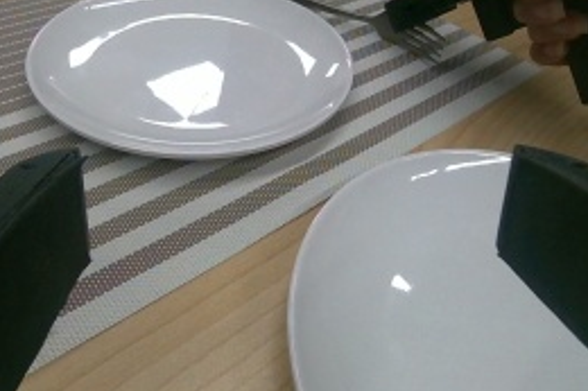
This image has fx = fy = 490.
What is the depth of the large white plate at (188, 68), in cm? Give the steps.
Physical span ≈ 19.4 cm
Edge pixels: (26, 70), (351, 70)
Span in the image = 351 - 26 = 325 px
Depth = focal length * physical span / span in the image = 490 * 19.4 / 325 = 29.2 cm
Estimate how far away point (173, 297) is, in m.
0.200
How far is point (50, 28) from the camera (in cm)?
31.7
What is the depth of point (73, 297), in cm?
19.7
